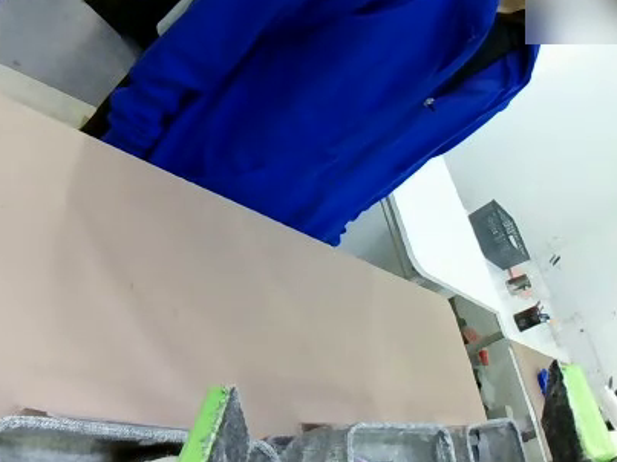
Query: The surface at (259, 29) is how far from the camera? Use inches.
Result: 22.6 inches.
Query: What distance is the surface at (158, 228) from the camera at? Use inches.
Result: 21.6 inches.
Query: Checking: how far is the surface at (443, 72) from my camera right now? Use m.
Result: 0.640 metres.
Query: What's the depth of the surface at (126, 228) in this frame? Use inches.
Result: 20.3 inches.
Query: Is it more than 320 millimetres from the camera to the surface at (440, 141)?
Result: Yes.
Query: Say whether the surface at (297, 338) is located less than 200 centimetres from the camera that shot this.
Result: Yes.
